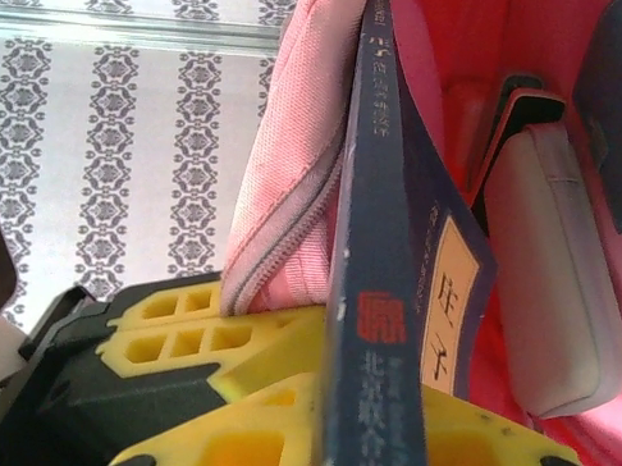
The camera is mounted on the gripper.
closest to lens, the spot at (x=247, y=140) or the spot at (x=277, y=429) = spot at (x=277, y=429)
more remote of the spot at (x=207, y=361) and the spot at (x=78, y=195) = spot at (x=78, y=195)
the spot at (x=297, y=251)-the spot at (x=526, y=438) closer to camera = spot at (x=526, y=438)
